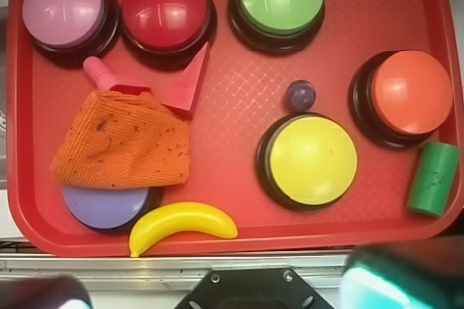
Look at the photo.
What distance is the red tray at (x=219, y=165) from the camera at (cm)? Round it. about 29 centimetres
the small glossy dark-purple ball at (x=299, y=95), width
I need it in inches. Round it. about 1 inch
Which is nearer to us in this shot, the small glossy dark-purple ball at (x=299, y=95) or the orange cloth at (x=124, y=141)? the orange cloth
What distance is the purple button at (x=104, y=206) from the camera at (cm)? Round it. about 26 centimetres
